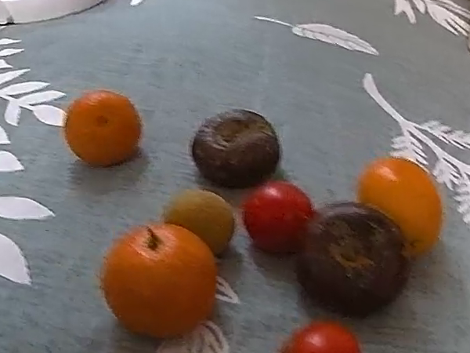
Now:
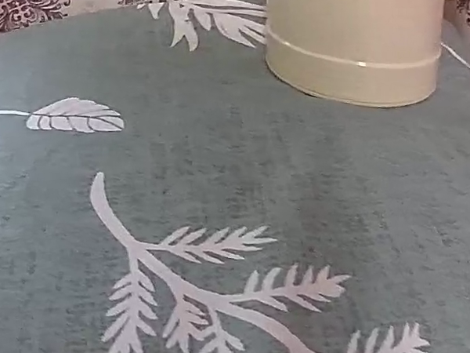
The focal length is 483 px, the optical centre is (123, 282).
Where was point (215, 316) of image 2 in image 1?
[464, 174]
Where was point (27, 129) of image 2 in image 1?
[294, 34]
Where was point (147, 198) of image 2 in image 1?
[405, 97]
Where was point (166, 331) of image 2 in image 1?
[435, 172]
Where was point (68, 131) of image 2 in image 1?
[331, 43]
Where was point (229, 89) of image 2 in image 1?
[446, 54]
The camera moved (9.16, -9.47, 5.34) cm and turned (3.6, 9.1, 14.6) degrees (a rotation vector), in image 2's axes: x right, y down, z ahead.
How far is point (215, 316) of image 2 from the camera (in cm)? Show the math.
Same point in image 1: (464, 174)
Lens distortion: too large to triangulate
Estimated depth: about 17.8 cm
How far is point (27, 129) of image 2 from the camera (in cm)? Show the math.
Same point in image 1: (294, 34)
Lens distortion: too large to triangulate
Estimated depth: about 29.6 cm
